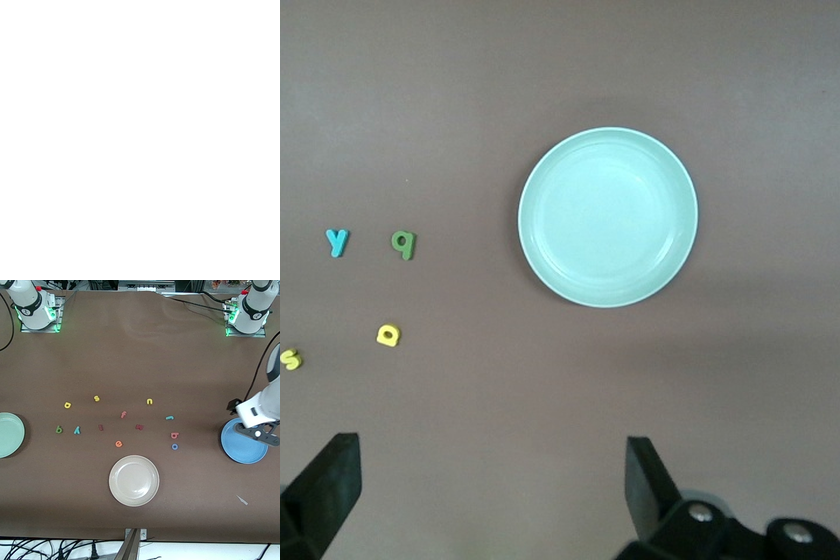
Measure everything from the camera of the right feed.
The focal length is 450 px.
how far do the fingers have to go forward to get to the green plate at (608, 217)
Roughly 36.7 cm ahead of the tips.
Is the green plate at (608, 217) positioned to the left or right of the gripper in this frame?
The answer is right.
To get the green plate at (608, 217) straight ahead of the gripper, up or down in its camera view?
Should be up.
